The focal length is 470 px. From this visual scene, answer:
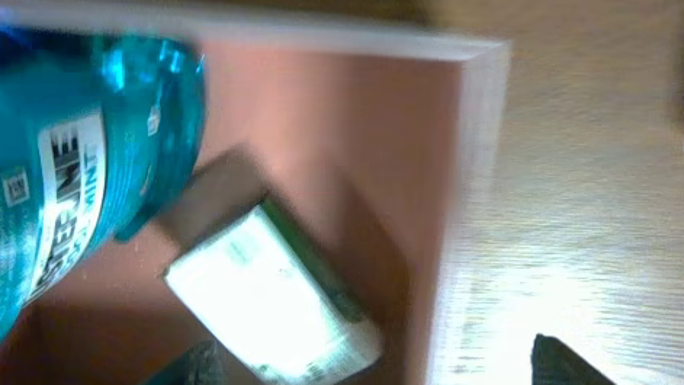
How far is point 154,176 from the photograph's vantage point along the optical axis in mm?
168

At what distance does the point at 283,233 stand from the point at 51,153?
10.7 centimetres

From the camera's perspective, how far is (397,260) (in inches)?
8.59

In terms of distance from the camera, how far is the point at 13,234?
0.330ft

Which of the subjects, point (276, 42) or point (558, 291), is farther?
point (558, 291)

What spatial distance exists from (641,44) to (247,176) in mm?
169

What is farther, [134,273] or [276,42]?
[134,273]

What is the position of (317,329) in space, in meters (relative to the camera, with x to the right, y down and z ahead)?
(-0.010, 0.059, 0.205)

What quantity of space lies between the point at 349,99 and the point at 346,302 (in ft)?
0.301

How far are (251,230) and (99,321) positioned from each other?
113 mm

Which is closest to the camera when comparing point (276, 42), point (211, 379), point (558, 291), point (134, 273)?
point (211, 379)

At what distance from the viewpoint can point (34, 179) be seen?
0.350 ft

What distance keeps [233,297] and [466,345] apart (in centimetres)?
11.7

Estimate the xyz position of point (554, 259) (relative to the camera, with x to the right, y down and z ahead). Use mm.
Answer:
(97, 31, 210)

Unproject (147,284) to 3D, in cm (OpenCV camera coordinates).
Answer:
(-9.6, 4.5, 23.7)

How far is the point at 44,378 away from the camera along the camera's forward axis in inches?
10.05

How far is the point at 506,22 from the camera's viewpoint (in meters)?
0.179

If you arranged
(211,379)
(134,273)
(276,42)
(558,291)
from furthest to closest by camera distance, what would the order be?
(134,273), (558,291), (276,42), (211,379)

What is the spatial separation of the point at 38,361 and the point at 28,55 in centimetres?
19.8

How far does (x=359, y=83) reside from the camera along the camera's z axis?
0.632 feet

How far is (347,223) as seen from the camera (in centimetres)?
21.5

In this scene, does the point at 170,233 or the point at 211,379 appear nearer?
the point at 211,379

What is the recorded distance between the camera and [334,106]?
0.197m
